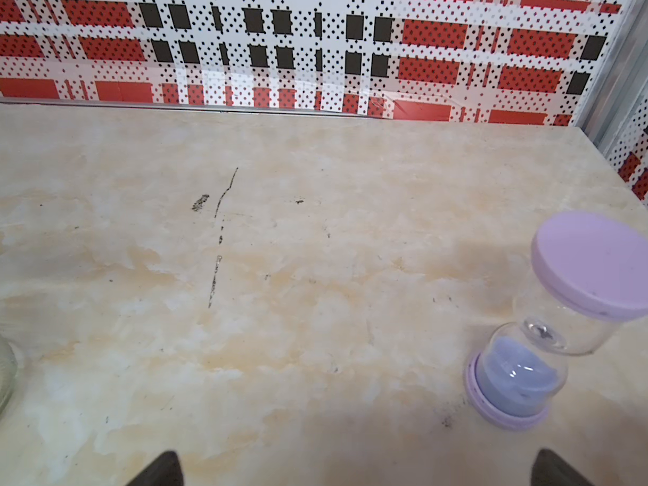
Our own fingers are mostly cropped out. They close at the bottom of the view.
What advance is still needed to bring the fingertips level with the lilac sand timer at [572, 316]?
Roughly 4.9 cm.
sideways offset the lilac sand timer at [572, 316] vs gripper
Right 8.1 cm.
